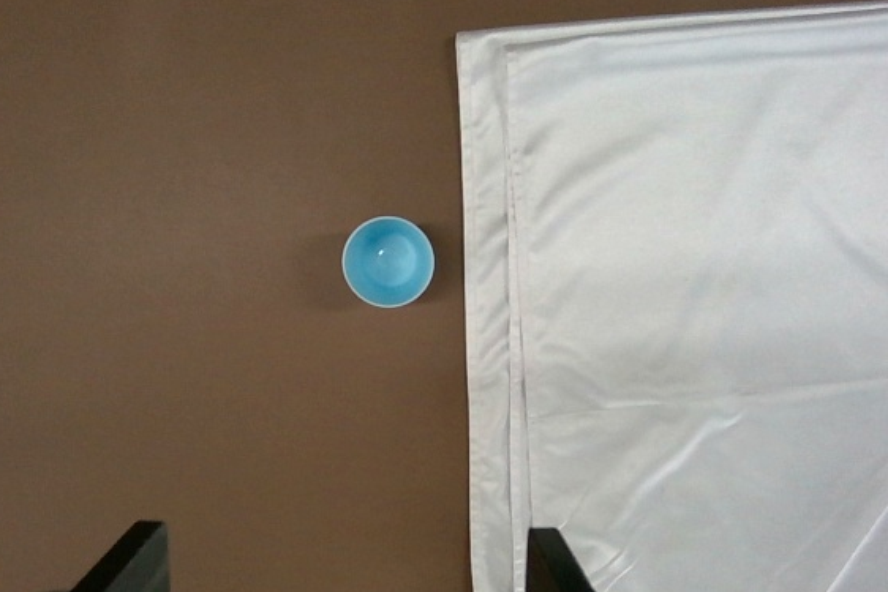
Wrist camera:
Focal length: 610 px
In this picture, the blue cup is left of the gripper or right? Reply in plain English.
=> Compared with the jaws, the blue cup is off to the right.
find the forward offset of the blue cup from the fingertips along the approach axis
Reply in plain English.
=> The gripper's remaining advance to be level with the blue cup is 428 millimeters.
